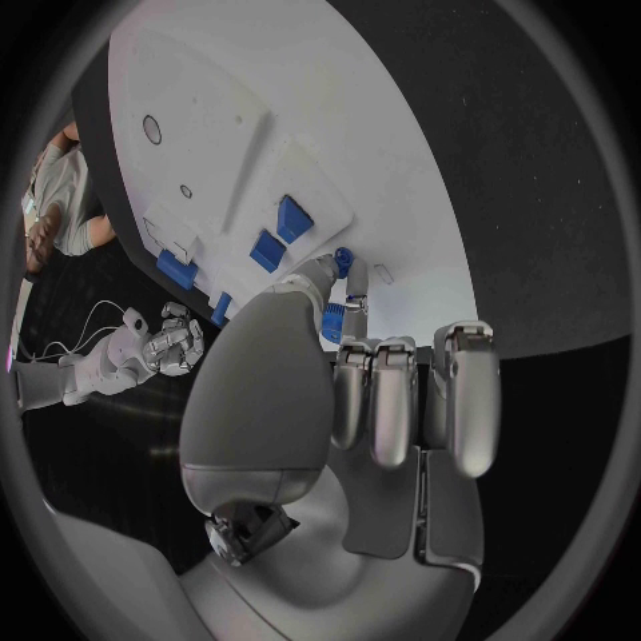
What distance separates the point at (247, 191) from the camera, in millimetres? A rough figure will do. Just the number. -> 111
Please tell me the depth of the blue knob seen at (331, 322) as seen from the camera. I need it in millimetres. A rough figure will do. Just the number. -> 195
Could you check which is nearer to the camera, the point at (290, 152) or the point at (270, 239)? -> point at (290, 152)
